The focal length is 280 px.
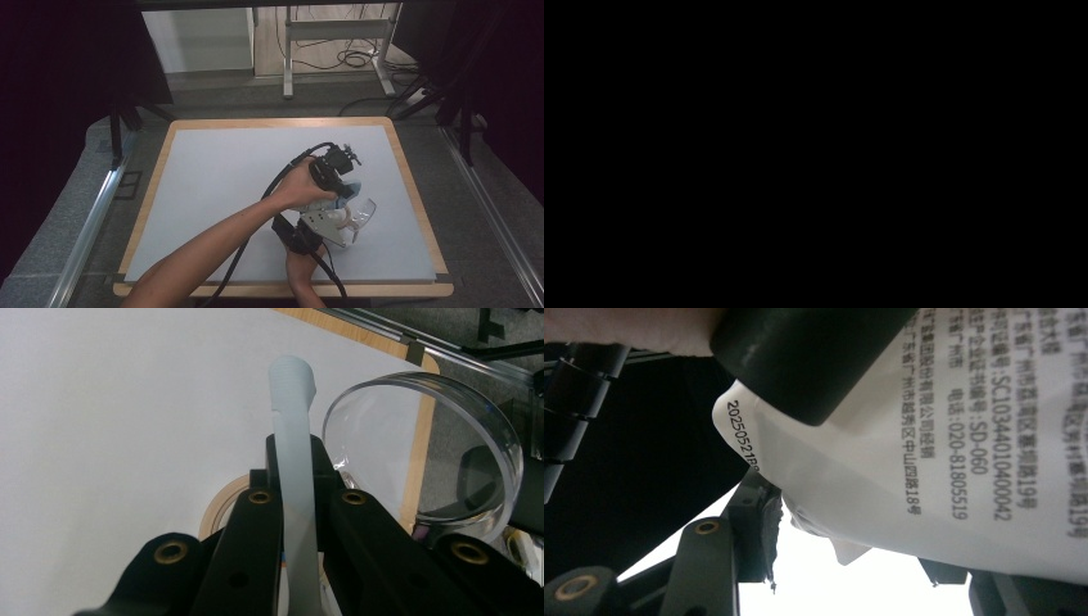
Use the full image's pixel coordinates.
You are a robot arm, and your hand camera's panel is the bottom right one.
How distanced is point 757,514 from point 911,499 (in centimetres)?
4.2

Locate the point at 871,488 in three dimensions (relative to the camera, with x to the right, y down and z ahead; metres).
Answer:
(0.013, 0.006, 0.066)

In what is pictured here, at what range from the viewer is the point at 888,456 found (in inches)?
2.45

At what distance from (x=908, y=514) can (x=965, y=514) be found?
0.038 feet

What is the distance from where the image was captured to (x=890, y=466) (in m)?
0.062

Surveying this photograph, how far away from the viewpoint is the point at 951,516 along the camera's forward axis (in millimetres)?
59

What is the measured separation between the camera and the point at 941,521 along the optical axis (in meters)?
0.060

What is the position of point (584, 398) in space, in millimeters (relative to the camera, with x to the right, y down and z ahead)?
(-74, -20, 89)

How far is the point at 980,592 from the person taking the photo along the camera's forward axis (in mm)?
62

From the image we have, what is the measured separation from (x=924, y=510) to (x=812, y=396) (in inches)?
1.38

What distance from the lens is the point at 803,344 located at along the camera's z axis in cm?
4.7

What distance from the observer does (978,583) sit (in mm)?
63

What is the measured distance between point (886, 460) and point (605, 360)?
0.096 m

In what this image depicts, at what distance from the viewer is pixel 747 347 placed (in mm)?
49
